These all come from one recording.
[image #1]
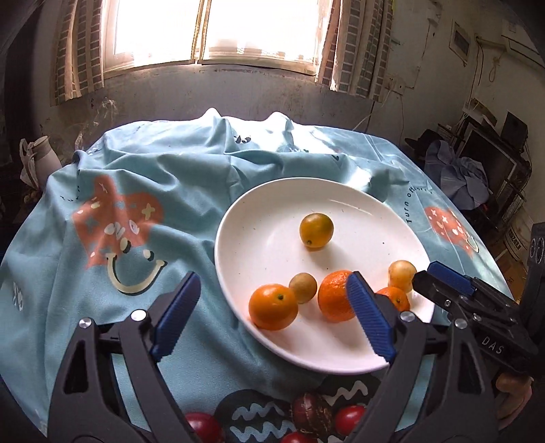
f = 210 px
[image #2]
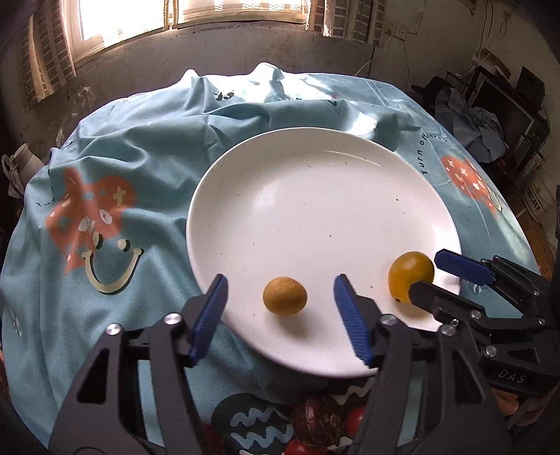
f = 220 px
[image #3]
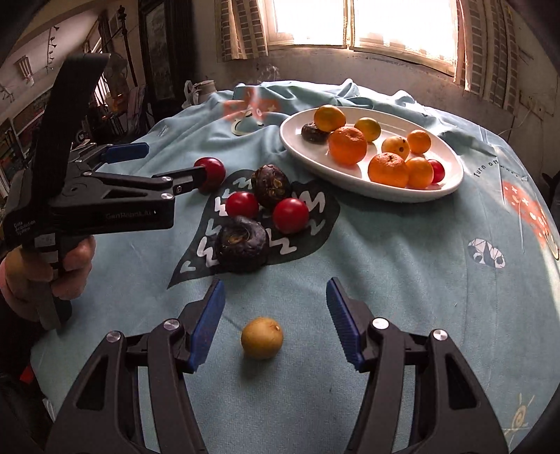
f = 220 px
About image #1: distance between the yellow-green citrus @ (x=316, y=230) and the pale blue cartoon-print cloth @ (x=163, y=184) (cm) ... 19.5
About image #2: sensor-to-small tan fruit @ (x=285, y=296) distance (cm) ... 11.9
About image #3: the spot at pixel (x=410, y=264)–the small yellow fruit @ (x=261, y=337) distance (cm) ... 11.6
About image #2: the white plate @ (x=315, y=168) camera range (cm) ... 23.8
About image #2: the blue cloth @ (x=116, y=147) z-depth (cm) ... 19.0
